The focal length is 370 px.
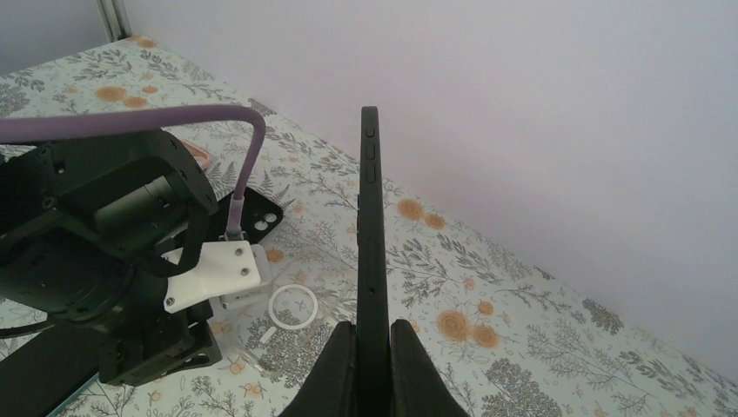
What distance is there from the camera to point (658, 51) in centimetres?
32.9

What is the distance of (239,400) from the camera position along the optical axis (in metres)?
0.352

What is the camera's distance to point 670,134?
0.360 metres

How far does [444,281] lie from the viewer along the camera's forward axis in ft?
1.605

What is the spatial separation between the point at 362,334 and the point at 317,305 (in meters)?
0.355

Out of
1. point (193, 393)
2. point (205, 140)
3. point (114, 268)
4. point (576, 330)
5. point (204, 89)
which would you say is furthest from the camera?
point (204, 89)

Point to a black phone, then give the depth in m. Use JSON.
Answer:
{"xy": [370, 217], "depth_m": 0.118}

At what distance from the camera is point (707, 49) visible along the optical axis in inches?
12.26

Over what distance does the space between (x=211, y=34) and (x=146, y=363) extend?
538 mm

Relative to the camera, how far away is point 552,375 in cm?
43.7

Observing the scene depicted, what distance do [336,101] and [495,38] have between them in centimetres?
24.5

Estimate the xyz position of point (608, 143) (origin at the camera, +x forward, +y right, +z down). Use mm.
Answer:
(394, 253, -73)

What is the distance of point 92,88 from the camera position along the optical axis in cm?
57.3

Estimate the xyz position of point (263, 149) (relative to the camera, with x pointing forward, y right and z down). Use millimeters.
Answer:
(569, -164, -95)

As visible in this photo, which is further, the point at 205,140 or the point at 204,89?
the point at 204,89

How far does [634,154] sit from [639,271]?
0.541 ft

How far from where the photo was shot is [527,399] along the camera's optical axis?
412mm

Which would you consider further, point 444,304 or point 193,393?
point 444,304
